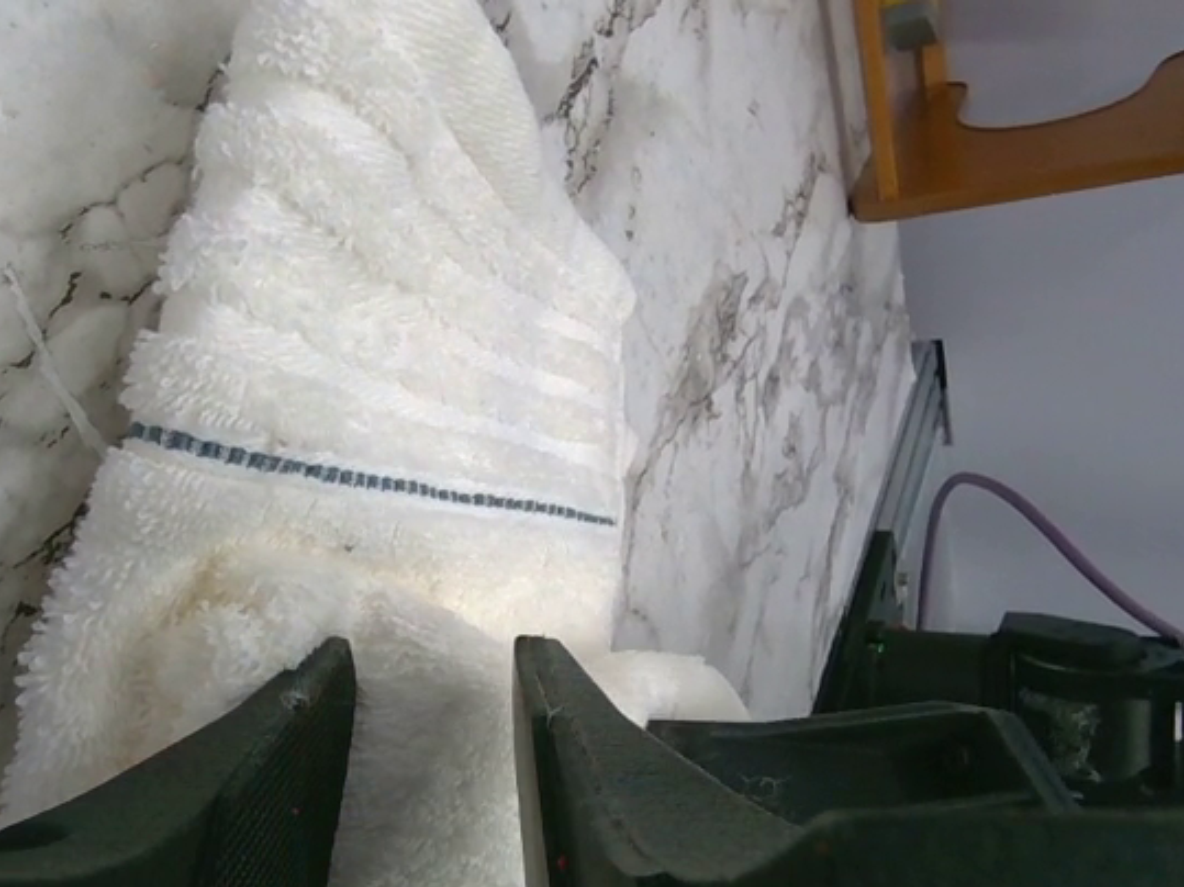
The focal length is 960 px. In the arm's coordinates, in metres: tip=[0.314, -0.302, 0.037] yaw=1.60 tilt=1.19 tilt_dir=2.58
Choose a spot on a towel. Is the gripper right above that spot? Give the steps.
Towel: at (363, 477)
Spot straight below the gripper: (396, 654)
Error right in the image ≈ 0.002 m
Error up in the image ≈ 0.029 m
Image right, in the arm's axes = (cos(yaw), sin(yaw)) = (cos(1.60), sin(1.60)) = (-0.029, 1.000)
Image up, in the arm's axes = (-sin(yaw), cos(yaw)) = (-1.000, -0.029)
Move = error right * image right + error up * image up = 0.002 * (-0.029, 1.000) + 0.029 * (-1.000, -0.029) = (-0.029, 0.001) m
Target = tip + move = (0.314, -0.302) + (-0.029, 0.001) = (0.285, -0.301) m
Distance to move = sqrt((-0.029)^2 + 0.001^2) = 0.029 m
Lined up (within 0.02 m)? 0.029 >= 0.02, so no
